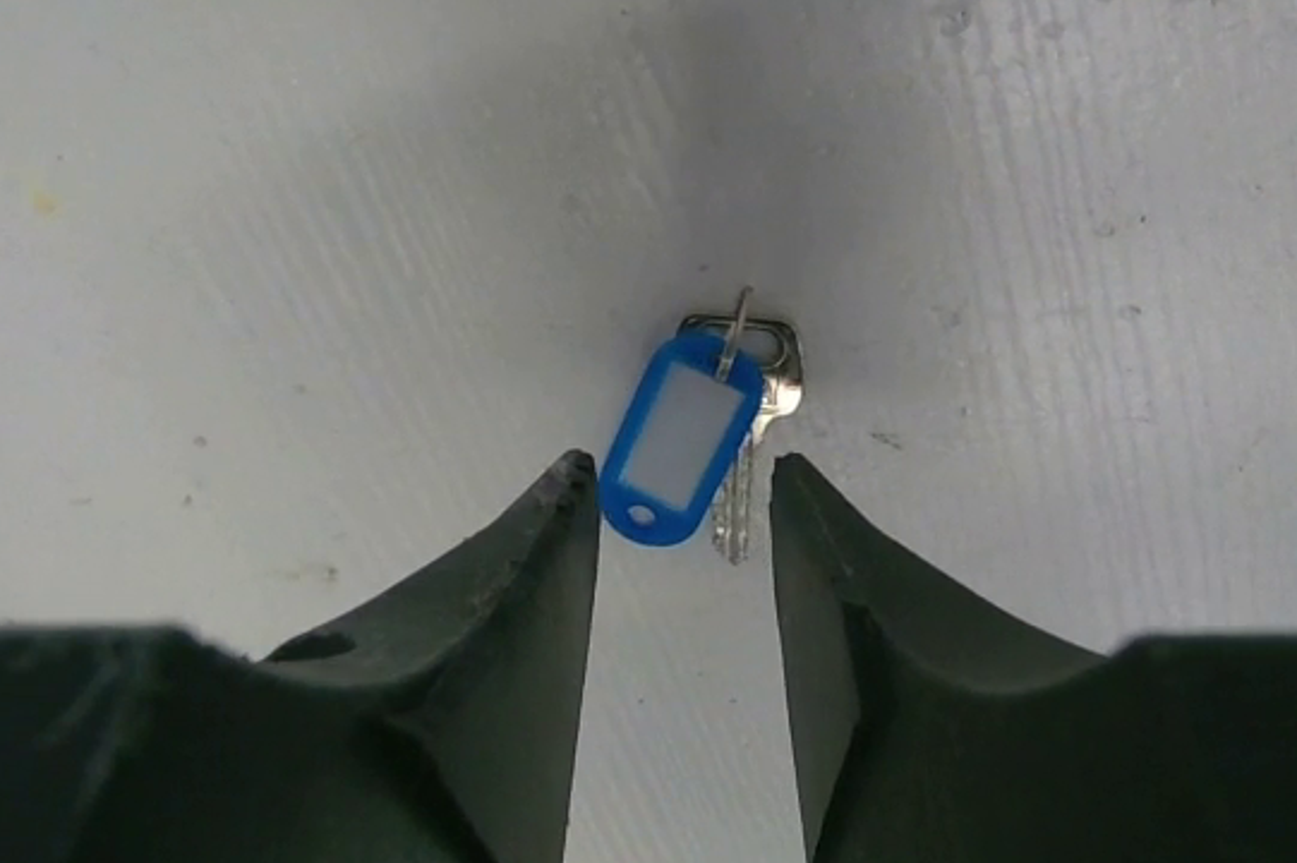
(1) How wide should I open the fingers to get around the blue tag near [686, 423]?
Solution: Approximately 2.2 centimeters
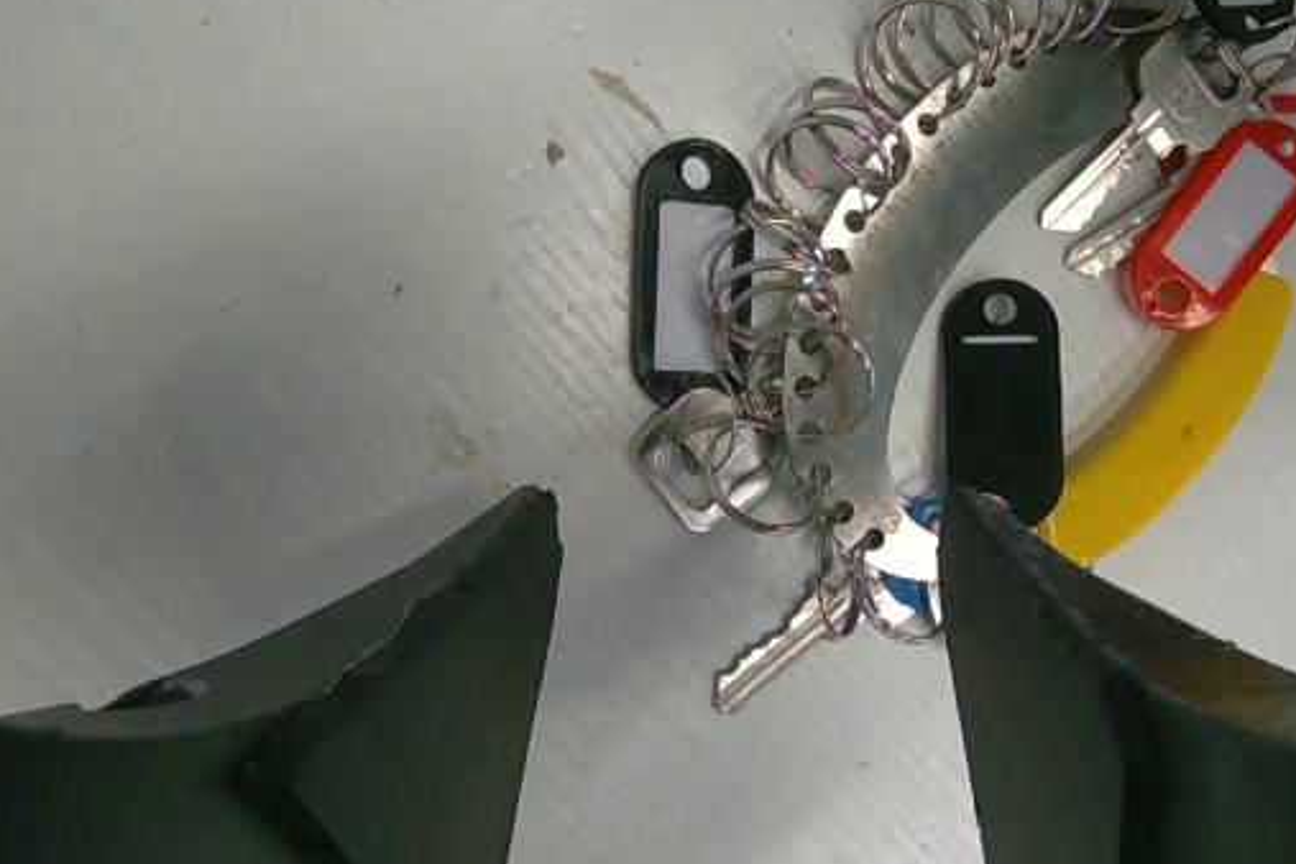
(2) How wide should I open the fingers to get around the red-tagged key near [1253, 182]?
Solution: Approximately 2.2 centimeters
